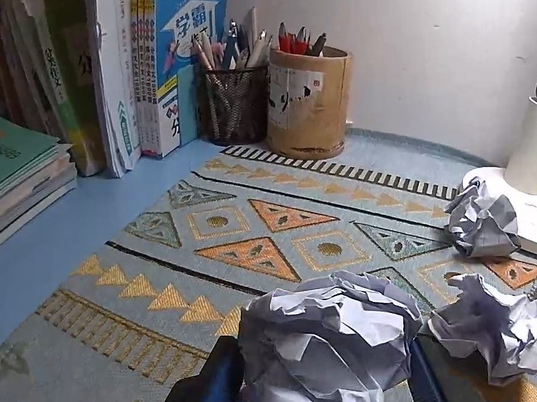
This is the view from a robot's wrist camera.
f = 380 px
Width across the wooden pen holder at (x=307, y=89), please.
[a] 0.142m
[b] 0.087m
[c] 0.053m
b
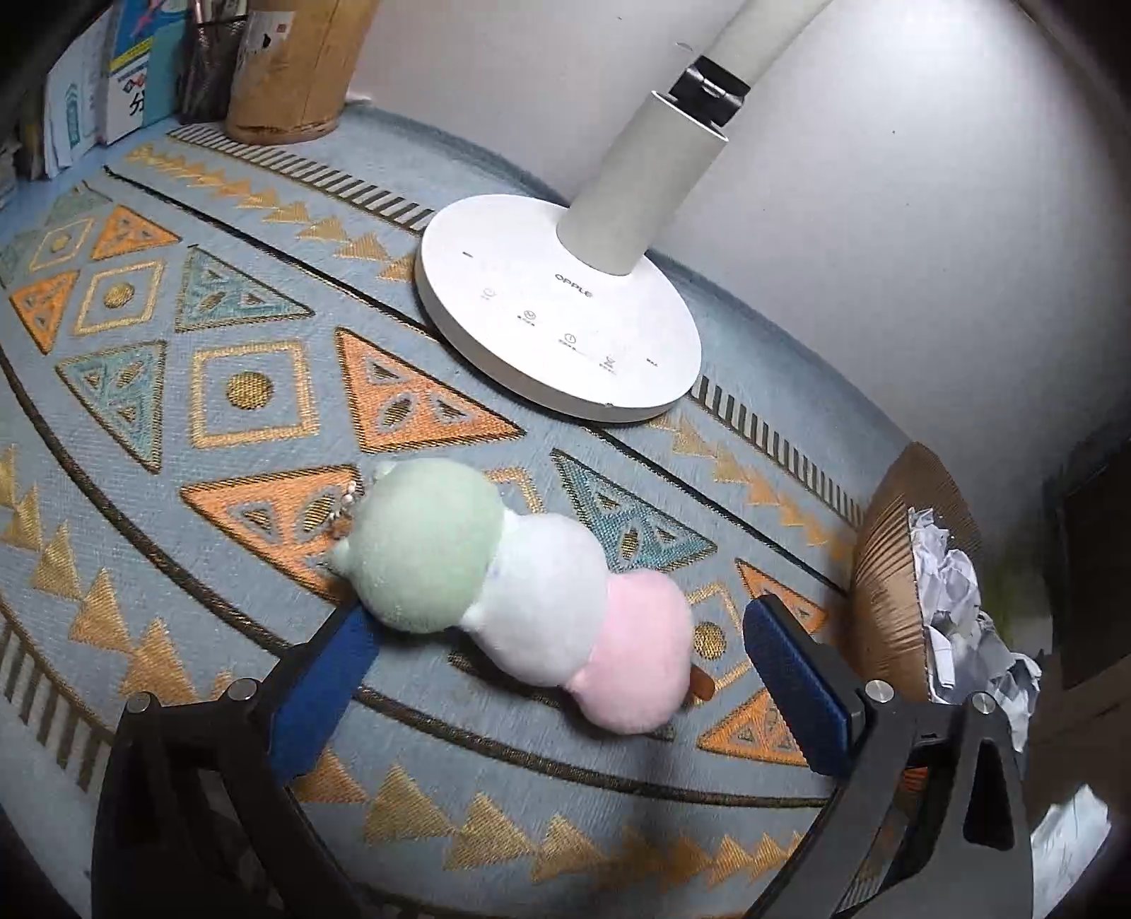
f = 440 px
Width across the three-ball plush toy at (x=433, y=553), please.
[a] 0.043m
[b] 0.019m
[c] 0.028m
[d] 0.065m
a
